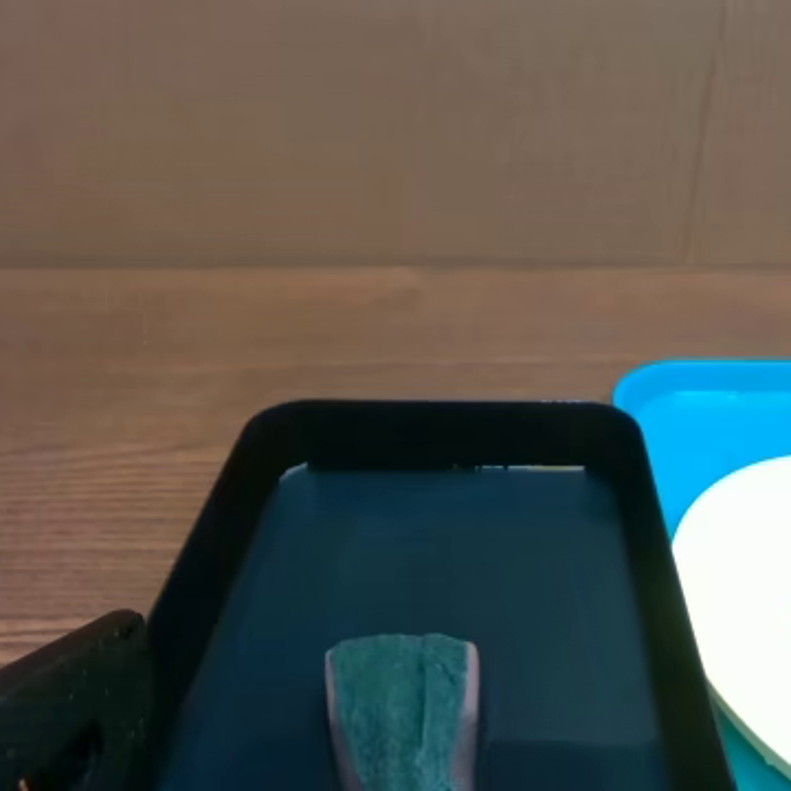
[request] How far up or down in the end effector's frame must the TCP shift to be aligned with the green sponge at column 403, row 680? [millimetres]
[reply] Down: 117 mm
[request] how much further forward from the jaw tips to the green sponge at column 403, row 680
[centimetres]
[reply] 10 cm
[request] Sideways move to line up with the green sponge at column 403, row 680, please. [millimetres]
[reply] Left: 32 mm
